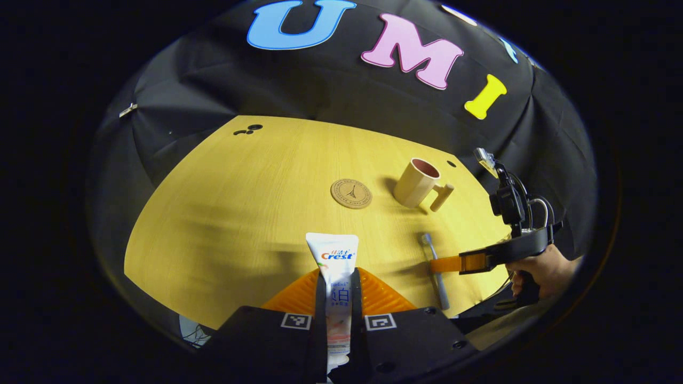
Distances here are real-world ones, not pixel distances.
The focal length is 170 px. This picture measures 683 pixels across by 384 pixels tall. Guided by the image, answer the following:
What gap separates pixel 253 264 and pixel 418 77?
746 millimetres

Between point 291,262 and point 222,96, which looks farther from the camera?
point 222,96

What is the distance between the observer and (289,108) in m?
0.547

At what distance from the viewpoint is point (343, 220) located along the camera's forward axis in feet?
1.015

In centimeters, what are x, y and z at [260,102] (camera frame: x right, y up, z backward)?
(-30.5, 40.0, -50.0)

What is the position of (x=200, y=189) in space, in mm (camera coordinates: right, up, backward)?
(-287, 14, -258)

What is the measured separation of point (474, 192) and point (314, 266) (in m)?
0.676

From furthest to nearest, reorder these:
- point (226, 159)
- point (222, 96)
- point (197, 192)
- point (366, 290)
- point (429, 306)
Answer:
point (222, 96) > point (226, 159) > point (197, 192) > point (429, 306) > point (366, 290)

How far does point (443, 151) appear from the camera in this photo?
0.764 m

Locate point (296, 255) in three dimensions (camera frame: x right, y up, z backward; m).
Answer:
(-0.069, -0.099, -0.235)

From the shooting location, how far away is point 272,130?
50.4cm

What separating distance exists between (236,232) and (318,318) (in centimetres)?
22.3

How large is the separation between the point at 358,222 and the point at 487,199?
2.181 feet

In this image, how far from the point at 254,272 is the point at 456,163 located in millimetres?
935

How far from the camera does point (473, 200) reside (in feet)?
1.641

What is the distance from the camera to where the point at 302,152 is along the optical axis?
17.28 inches

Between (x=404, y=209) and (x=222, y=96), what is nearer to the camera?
(x=404, y=209)

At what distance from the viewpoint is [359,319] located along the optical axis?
0.069m

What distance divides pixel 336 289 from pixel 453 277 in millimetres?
289

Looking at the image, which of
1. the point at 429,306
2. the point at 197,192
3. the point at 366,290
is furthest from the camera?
the point at 197,192

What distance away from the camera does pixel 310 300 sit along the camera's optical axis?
8.8cm

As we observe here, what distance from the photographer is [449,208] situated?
0.423 meters

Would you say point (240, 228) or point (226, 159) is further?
point (226, 159)
